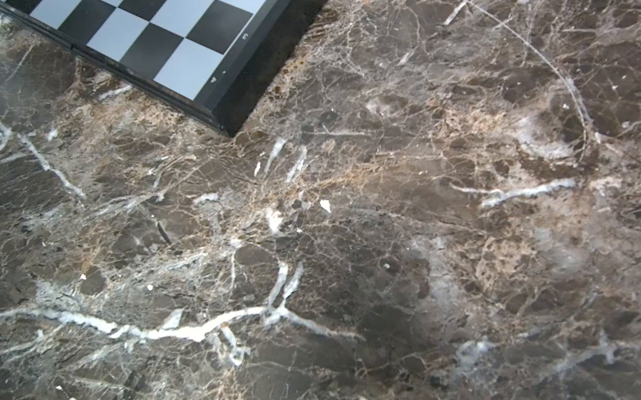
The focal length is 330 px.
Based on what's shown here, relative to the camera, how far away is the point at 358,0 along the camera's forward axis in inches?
9.53

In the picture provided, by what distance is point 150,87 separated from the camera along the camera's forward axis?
0.716 ft

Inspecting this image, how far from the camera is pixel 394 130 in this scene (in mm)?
198

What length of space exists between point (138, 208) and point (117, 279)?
0.042 meters

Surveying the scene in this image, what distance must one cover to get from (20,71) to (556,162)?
0.389 m

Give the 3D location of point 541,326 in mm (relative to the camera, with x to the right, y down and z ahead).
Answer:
(104, 55, 144)

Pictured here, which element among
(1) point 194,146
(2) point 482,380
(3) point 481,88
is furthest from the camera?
(1) point 194,146

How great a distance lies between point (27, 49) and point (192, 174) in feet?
0.656

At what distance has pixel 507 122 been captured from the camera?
18.6 cm

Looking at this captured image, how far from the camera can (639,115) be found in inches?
6.77

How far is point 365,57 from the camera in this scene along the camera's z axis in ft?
0.731

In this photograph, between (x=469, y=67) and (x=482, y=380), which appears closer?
(x=482, y=380)

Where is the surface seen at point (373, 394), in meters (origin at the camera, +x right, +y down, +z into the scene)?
(0.025, 0.087, 0.147)

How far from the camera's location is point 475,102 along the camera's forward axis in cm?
19.5

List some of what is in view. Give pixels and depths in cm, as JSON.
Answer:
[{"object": "checkered board", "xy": [157, 1], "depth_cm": 23.5}, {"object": "bare table", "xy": [381, 188], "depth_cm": 18.6}]

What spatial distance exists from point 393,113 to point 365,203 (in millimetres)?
57

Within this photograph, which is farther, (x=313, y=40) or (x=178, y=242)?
(x=313, y=40)

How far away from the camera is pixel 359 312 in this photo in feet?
0.534
